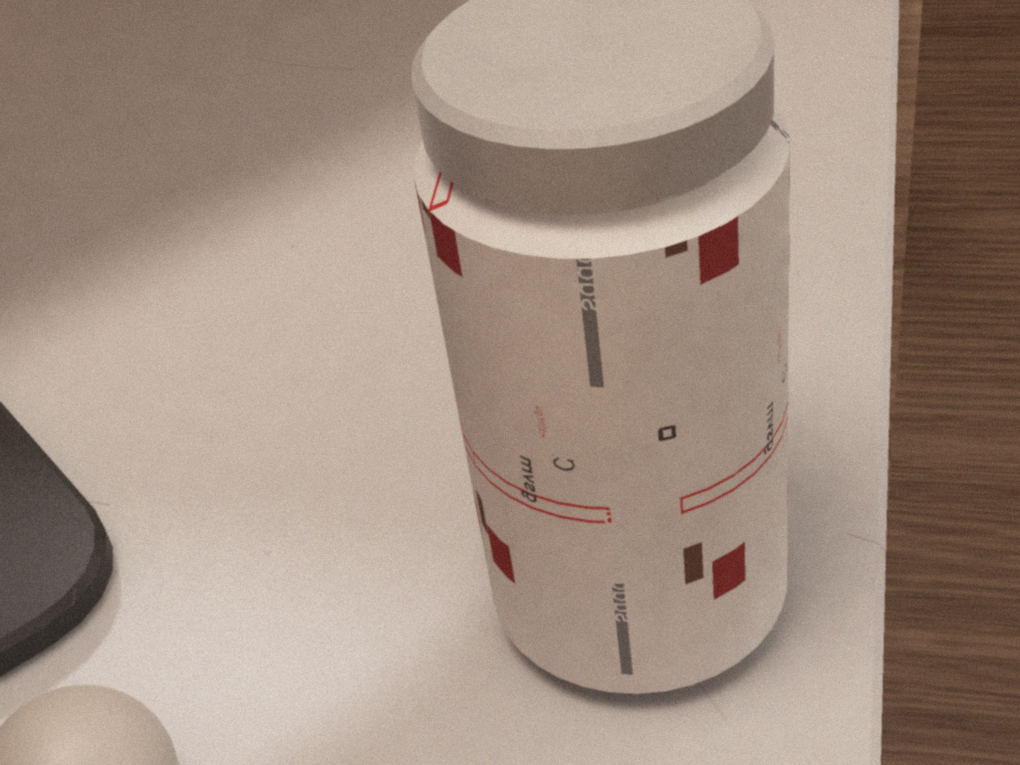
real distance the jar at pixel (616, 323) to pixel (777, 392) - 1.8in
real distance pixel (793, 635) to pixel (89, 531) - 6.4in
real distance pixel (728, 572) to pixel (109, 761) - 4.7in
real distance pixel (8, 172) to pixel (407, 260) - 6.2in
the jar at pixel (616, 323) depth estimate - 9.2in
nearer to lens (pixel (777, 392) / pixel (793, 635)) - Pixel (777, 392)
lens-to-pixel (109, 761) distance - 10.4in
